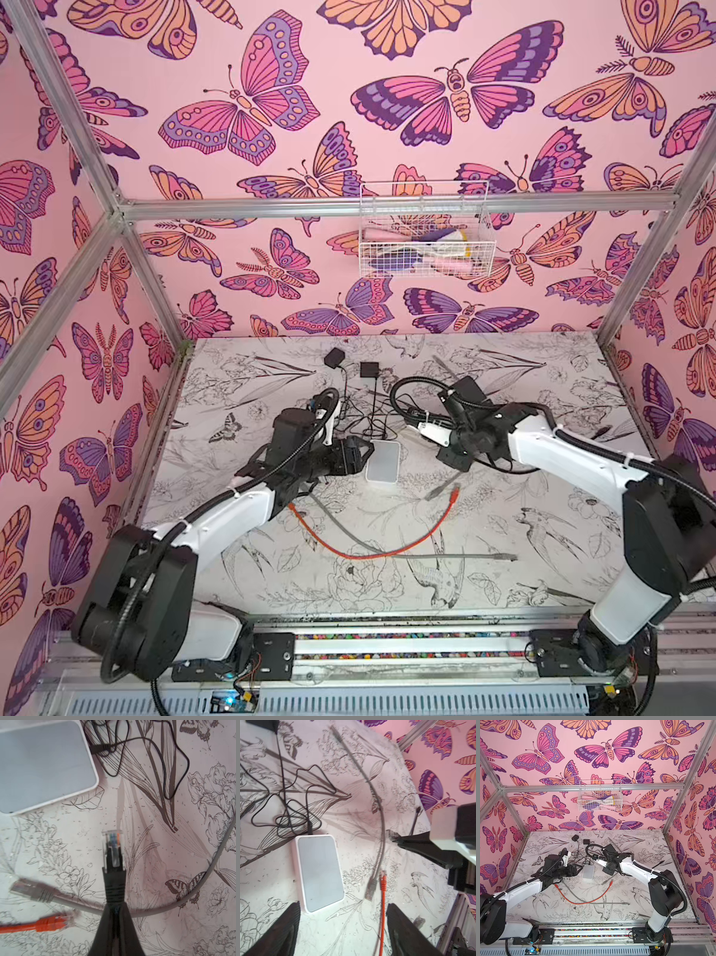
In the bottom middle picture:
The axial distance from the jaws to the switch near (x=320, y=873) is 0.094 m.
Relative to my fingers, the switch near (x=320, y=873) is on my left.
